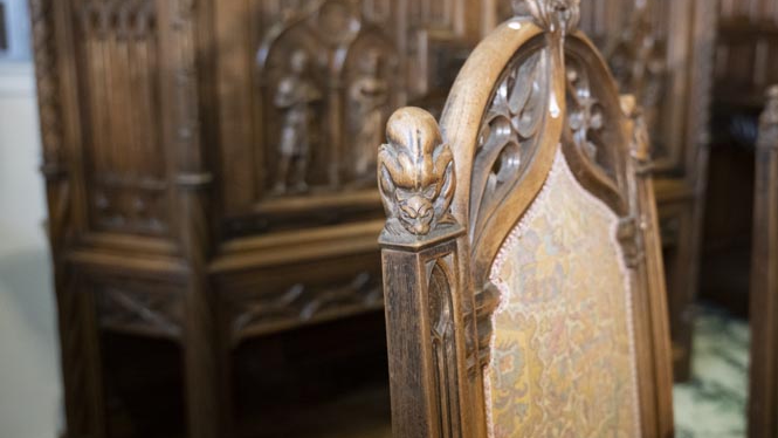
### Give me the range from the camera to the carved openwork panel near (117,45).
It's roughly 1.61 meters from the lens.

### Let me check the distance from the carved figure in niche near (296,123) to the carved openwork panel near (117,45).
Straight line: 0.32 meters.

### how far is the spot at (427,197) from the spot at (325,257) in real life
0.91 meters or so.

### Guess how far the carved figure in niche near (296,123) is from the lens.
I'd estimate 1.73 meters.

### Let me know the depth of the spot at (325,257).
Depth: 1.76 meters.

